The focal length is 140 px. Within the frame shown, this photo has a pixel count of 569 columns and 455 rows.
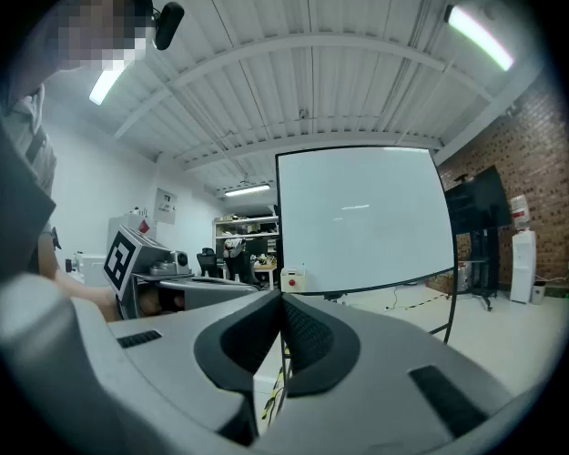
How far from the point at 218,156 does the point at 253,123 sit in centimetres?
94.7

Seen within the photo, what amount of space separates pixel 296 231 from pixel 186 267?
0.622 metres

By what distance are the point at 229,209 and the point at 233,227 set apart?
0.534m

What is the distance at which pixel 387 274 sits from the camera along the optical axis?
640mm

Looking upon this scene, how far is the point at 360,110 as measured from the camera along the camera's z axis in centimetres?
145.9

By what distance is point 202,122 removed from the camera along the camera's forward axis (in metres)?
1.517

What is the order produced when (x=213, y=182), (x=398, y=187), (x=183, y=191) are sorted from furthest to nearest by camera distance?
(x=213, y=182) → (x=183, y=191) → (x=398, y=187)

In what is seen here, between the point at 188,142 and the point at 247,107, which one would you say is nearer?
the point at 247,107

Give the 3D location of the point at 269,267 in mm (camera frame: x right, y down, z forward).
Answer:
(-258, 706, 2384)

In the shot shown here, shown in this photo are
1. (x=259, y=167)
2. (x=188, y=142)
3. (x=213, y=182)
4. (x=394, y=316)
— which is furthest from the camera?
(x=213, y=182)

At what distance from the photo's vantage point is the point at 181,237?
2.316 m

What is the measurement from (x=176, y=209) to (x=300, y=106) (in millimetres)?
2723

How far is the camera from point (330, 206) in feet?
2.416

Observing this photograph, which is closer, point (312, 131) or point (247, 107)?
point (247, 107)

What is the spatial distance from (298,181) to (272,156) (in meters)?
2.113

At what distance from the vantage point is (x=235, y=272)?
212.7 centimetres

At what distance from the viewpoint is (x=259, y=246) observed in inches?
121.39

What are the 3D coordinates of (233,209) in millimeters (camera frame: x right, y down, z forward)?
(-1431, -497, 3699)

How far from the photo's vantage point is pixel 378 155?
721 millimetres

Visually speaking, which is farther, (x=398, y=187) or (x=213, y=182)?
(x=213, y=182)

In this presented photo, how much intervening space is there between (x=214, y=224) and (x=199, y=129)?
8.010ft

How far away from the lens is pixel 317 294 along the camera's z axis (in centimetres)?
69.3

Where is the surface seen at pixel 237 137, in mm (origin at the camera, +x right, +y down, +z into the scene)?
(-785, -1497, 1975)
